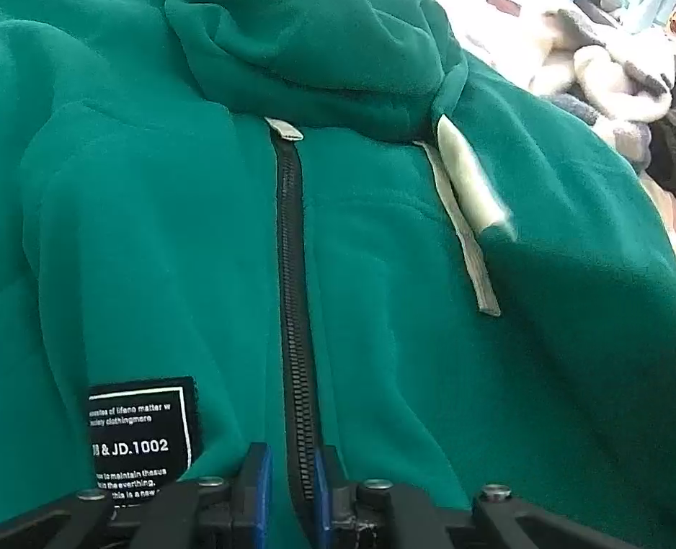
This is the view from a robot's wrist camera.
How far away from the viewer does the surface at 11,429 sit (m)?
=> 0.148
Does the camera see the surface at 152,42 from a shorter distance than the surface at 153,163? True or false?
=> False.
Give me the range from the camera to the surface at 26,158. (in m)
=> 0.204
